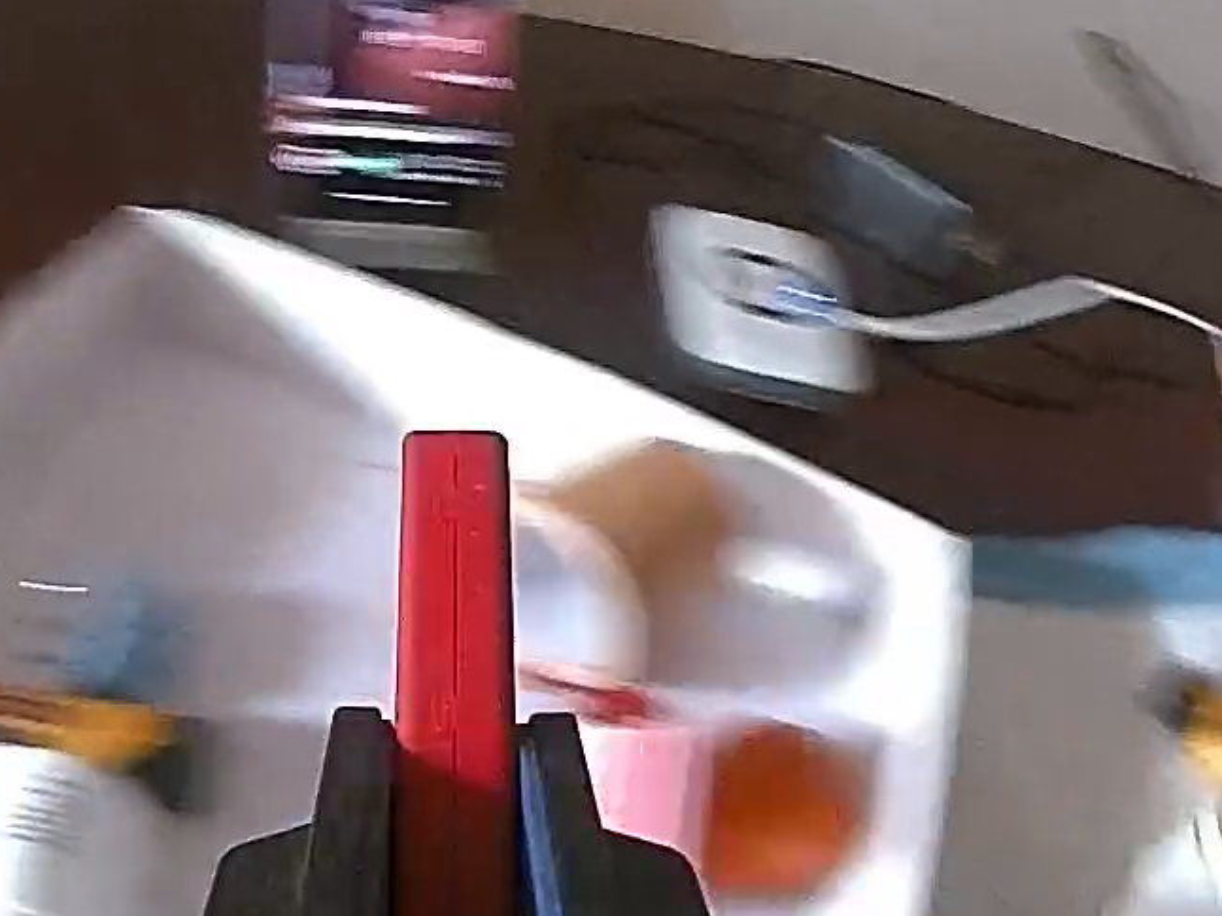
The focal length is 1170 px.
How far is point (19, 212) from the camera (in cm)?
39.8
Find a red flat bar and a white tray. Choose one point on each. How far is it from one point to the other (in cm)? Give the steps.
Red flat bar: pixel (454, 605), depth ≈ 12.0 cm
White tray: pixel (157, 299), depth ≈ 34.7 cm
Gap across the image ≈ 11.2 cm
Depth gap = 34.7 - 12.0 = 22.7 cm
Total distance = √(gap across the image² + depth gap²) = √(11.2² + 22.7²) = 25.3 cm
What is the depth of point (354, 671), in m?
0.282
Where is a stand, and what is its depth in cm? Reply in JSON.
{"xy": [388, 244], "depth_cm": 39.4}
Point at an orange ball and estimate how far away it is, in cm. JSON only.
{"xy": [790, 799], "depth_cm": 24.3}
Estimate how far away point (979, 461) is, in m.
0.389
